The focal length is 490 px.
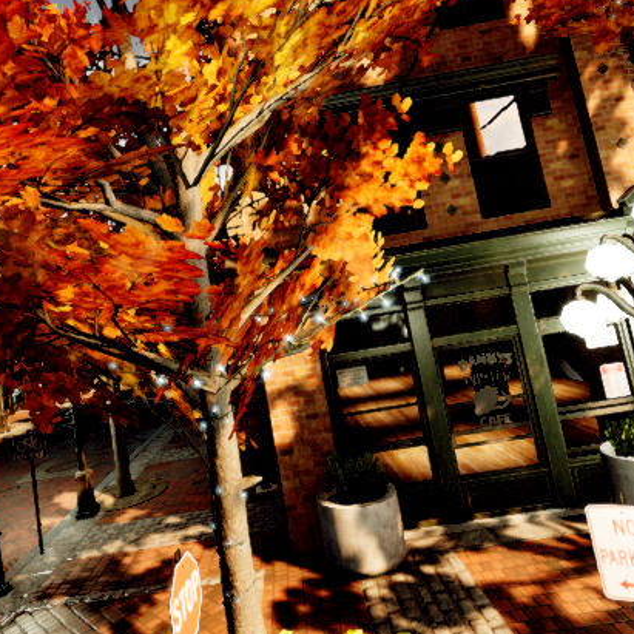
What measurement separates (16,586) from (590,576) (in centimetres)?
754

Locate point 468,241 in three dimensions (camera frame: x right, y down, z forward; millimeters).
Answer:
(2056, -1111, 7195)

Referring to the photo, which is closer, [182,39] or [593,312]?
[182,39]

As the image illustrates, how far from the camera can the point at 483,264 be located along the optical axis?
743cm

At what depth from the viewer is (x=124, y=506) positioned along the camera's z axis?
32.9ft

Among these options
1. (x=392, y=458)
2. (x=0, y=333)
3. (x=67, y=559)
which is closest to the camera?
(x=0, y=333)

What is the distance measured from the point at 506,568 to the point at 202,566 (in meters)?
3.94

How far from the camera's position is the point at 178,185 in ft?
10.5

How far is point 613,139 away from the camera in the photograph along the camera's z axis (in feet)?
24.4

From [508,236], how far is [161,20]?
6337 millimetres

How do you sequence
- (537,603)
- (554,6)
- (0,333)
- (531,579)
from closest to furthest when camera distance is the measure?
(0,333) < (554,6) < (537,603) < (531,579)

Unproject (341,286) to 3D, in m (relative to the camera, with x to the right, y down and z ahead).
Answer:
(0.18, -0.28, 4.20)

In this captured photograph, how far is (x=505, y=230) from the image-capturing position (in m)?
7.36

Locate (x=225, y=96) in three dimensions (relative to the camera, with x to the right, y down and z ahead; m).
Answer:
(-0.82, -1.97, 4.12)

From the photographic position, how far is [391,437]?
12.3 metres

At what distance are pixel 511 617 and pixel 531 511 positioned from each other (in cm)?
228

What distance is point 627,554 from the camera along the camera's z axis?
307cm

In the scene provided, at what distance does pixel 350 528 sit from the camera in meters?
6.42

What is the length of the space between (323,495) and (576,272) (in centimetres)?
480

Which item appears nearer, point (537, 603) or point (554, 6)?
point (554, 6)

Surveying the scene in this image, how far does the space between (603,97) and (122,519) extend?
35.1 ft

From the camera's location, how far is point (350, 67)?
7.40m

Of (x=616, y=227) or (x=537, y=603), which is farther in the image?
(x=616, y=227)
